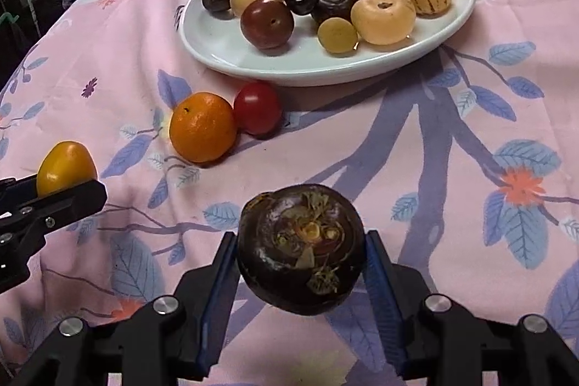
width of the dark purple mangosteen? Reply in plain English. Probably around 43 mm.
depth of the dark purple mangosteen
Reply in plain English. Approximately 102 mm.
